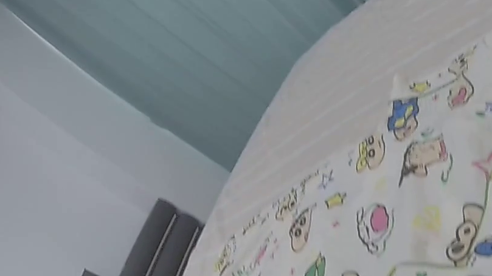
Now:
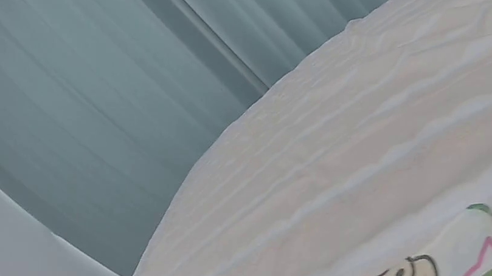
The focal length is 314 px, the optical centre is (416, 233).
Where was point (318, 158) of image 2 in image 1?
[427, 30]
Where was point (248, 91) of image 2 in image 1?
[346, 1]
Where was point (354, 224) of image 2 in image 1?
[451, 47]
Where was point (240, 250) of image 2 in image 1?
[377, 76]
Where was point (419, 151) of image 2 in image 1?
[484, 19]
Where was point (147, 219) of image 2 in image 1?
[242, 112]
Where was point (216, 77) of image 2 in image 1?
out of view
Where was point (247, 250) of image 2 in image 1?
[382, 74]
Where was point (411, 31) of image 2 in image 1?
out of view
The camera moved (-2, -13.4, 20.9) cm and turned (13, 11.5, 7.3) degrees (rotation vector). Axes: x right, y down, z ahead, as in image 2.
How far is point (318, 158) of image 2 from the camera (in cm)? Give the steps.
Same point in image 1: (427, 30)
Lens distortion: too large to triangulate
Estimated depth ≈ 26.9 cm
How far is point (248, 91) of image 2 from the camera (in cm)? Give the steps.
Same point in image 1: (346, 1)
Lens distortion: too large to triangulate
Estimated depth ≈ 109.7 cm
